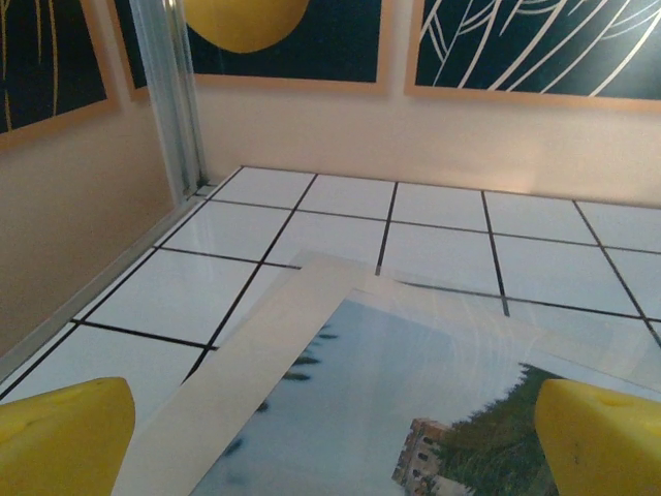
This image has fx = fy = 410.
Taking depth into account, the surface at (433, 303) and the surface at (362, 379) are 3.6 inches apart.
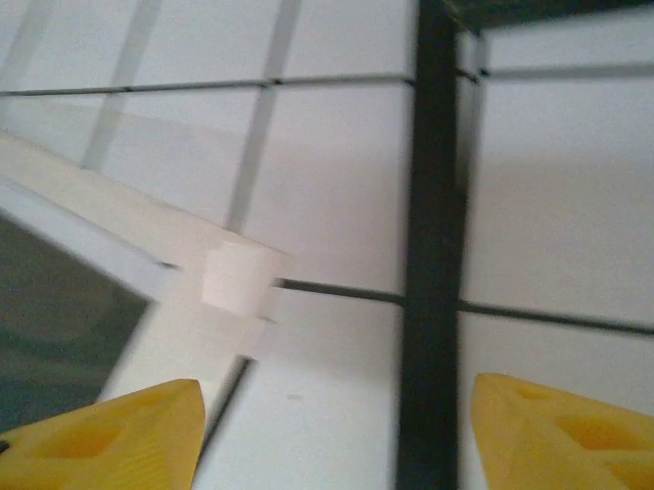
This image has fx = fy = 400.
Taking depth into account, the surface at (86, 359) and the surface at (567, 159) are 8.7 inches apart.
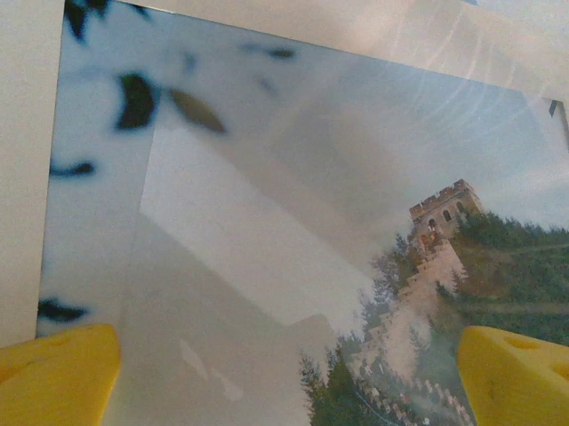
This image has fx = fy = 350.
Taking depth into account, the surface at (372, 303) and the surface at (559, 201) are 5.3 inches apart.
